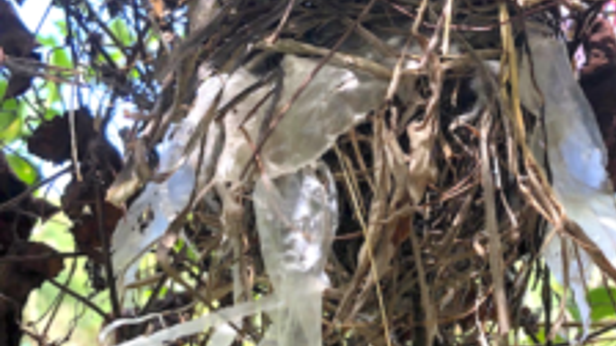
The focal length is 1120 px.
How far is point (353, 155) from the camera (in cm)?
31.6
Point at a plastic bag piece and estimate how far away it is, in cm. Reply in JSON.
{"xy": [576, 168], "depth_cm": 31.3}
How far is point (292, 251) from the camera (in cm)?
28.0
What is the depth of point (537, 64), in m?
0.316
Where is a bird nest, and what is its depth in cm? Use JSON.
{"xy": [391, 15], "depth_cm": 31.2}
